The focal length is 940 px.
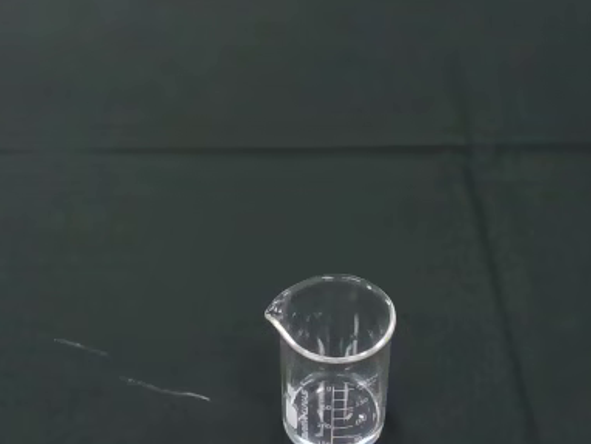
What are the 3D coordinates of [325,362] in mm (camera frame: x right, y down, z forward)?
(17, 77, 518)

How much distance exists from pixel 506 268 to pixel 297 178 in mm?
187

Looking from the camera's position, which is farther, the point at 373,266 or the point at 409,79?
the point at 409,79

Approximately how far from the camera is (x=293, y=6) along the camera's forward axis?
0.98 metres

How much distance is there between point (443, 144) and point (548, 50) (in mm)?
193

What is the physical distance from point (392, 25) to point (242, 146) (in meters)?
0.24

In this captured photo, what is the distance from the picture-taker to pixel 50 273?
0.70 meters

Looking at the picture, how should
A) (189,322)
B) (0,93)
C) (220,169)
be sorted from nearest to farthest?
(189,322), (220,169), (0,93)

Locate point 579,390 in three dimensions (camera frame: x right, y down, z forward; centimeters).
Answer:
(18.5, 11.0, 61.5)

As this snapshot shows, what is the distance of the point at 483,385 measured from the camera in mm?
619

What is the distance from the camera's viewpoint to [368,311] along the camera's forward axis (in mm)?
551

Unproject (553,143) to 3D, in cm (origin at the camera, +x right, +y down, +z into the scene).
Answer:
(22.3, -6.8, 80.8)

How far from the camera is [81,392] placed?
620 mm

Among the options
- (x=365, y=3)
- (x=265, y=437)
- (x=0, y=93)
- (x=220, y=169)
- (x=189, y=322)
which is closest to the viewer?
(x=265, y=437)

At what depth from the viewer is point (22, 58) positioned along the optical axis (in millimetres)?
909

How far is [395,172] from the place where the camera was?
0.78m

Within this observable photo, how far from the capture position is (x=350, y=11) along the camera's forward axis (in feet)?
3.20

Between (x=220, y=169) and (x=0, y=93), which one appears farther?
(x=0, y=93)

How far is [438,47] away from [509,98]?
104 millimetres

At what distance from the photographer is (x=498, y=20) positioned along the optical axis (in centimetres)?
96.1

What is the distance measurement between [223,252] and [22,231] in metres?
0.15

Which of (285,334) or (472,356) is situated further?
(472,356)

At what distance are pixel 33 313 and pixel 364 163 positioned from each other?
0.951ft
